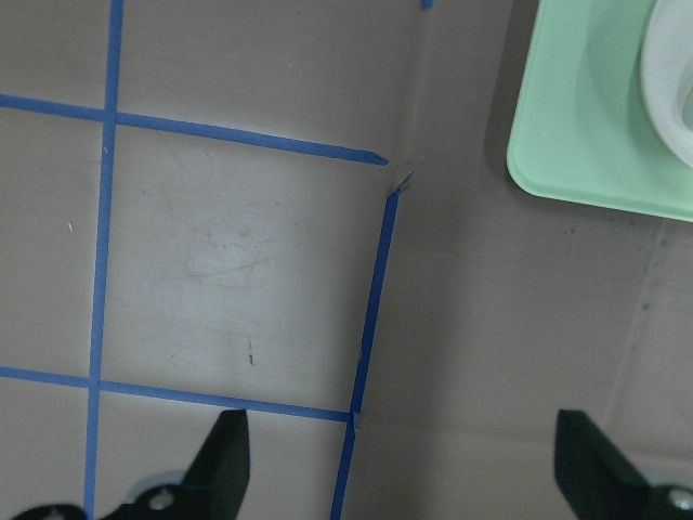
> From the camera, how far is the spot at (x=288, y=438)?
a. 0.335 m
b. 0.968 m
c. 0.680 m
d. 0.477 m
d. 0.477 m
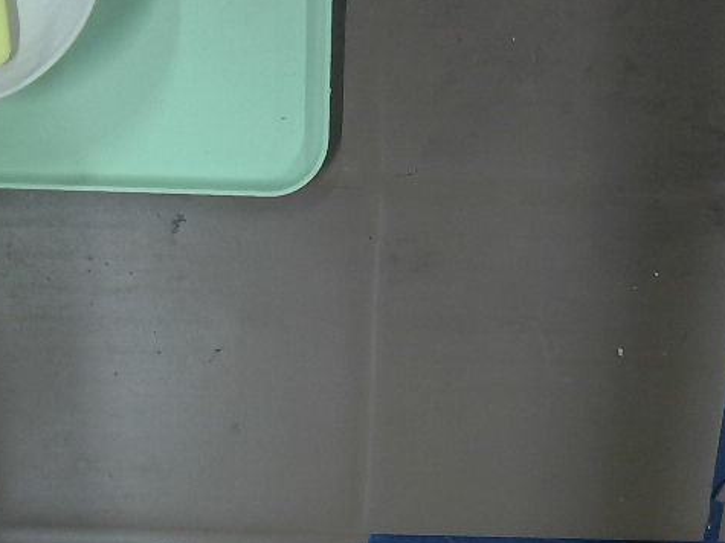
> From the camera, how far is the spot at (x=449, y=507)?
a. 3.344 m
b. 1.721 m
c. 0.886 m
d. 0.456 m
d. 0.456 m
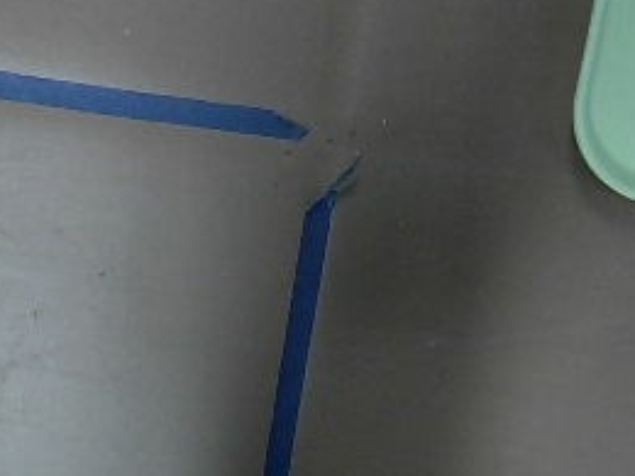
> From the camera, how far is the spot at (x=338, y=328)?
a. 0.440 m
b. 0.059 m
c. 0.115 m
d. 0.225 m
a. 0.440 m
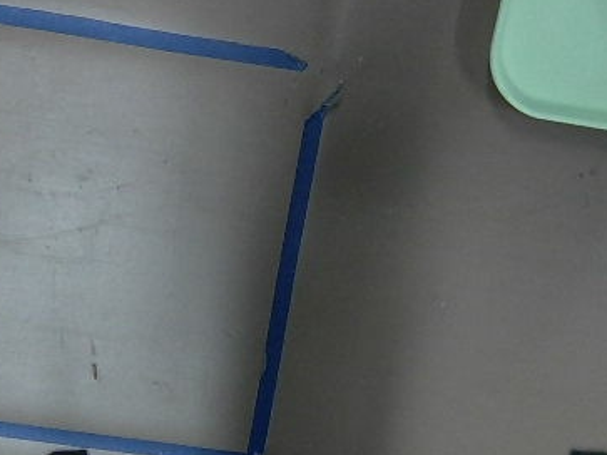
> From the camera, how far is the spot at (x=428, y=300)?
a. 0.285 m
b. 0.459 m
b. 0.459 m
